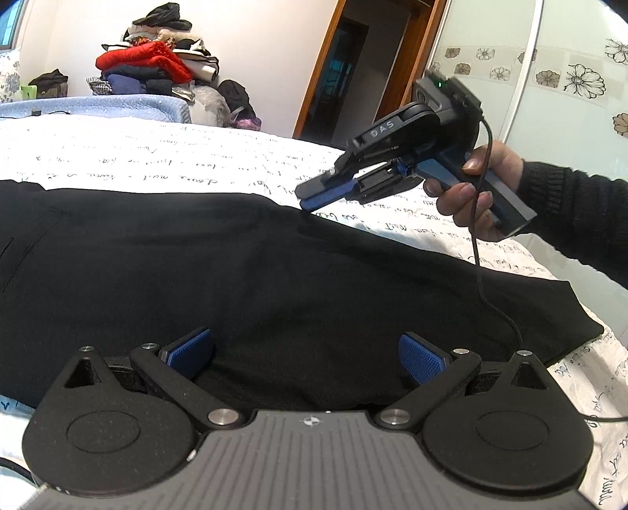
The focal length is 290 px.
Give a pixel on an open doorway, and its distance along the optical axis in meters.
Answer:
[345, 79], 3.363 meters

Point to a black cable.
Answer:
(475, 246)

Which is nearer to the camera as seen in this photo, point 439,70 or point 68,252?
point 68,252

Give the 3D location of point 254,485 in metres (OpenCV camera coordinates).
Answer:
(-0.010, 0.039, 0.040)

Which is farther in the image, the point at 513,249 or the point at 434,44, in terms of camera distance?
the point at 434,44

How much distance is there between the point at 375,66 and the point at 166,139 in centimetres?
375.4

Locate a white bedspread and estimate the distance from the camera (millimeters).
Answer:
(157, 157), 346 millimeters

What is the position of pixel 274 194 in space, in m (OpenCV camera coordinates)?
(-0.042, -0.080, 0.332)

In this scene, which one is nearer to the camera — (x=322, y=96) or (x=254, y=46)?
(x=254, y=46)

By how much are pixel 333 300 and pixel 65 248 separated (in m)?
0.20

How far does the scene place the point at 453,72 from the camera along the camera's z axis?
3.564 ft

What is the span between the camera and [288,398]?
0.13m

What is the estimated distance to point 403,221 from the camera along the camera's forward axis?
0.40 metres

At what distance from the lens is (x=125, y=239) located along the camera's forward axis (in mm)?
181

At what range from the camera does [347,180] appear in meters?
0.23

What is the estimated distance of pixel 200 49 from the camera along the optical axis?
4.986 feet

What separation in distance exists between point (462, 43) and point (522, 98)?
580mm

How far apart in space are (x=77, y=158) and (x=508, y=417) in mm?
464

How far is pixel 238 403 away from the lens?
0.12 m

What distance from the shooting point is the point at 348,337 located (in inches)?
6.80
